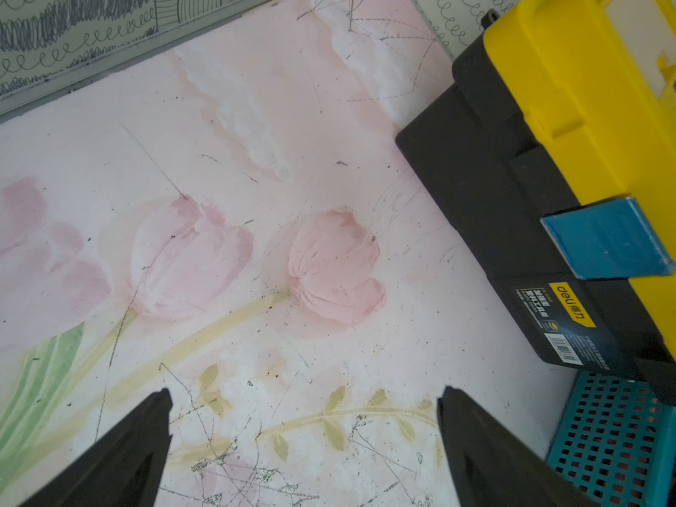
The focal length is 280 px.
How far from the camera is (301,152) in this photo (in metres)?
0.289

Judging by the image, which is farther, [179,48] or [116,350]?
[179,48]

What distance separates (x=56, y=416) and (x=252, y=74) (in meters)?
0.309

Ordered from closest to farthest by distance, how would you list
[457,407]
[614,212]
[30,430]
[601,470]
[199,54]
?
1. [457,407]
2. [30,430]
3. [614,212]
4. [199,54]
5. [601,470]

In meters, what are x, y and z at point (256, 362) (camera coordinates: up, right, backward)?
(-0.085, -0.070, -0.235)

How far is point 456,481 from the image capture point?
9.6 cm

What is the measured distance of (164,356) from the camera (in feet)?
0.672

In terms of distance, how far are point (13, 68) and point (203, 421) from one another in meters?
0.314

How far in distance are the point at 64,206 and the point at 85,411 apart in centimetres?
13.8

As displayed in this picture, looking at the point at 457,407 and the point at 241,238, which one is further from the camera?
the point at 241,238

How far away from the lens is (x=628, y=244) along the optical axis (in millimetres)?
237

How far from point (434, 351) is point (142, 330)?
0.281 meters

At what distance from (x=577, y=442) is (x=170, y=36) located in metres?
0.628

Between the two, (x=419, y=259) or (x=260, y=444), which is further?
(x=419, y=259)

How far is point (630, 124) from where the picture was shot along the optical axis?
8.16 inches

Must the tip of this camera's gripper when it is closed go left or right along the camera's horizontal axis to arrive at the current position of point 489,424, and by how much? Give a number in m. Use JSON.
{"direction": "right", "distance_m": 0.051}

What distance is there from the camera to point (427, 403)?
306 mm

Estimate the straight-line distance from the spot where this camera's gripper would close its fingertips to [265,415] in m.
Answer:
0.164

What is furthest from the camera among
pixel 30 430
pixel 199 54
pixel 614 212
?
pixel 199 54

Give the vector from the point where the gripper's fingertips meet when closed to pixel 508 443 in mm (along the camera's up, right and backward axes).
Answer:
(5, 52, 20)

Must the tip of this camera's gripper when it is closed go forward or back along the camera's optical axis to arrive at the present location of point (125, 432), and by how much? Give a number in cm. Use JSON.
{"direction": "back", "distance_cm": 2.7}

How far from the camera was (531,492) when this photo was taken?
0.066 m

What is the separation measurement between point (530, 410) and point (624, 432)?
0.249 feet

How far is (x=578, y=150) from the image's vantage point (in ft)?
0.730

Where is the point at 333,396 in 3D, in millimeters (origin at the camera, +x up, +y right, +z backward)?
(-121, -6, -261)

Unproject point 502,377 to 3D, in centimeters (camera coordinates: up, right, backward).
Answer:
(-13.5, 18.9, -36.1)

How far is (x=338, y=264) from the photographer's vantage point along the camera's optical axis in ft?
0.940
